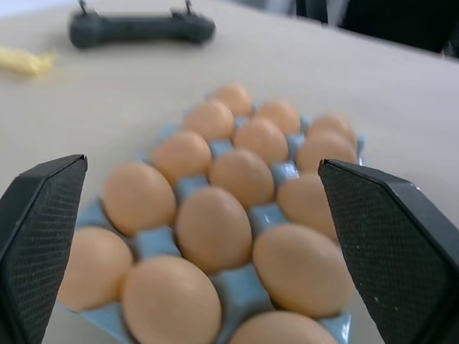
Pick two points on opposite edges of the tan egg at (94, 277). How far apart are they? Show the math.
Actual size ≈ 3.5 cm
Opposite edges: (86, 308), (108, 231)
Apparent size = sqrt((108 - 86)^2 + (308 - 231)^2) = 80 px
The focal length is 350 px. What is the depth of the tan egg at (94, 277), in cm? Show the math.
Distance from the camera = focal length * actual size / apparent size = 350 * 3.5 / 80 = 15.3 cm
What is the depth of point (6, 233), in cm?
6.0
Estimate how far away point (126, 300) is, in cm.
14.1
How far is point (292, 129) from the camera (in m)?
0.28
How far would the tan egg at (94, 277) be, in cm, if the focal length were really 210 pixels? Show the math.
Distance from the camera = focal length * actual size / apparent size = 210 * 3.5 / 80 = 9.2 cm
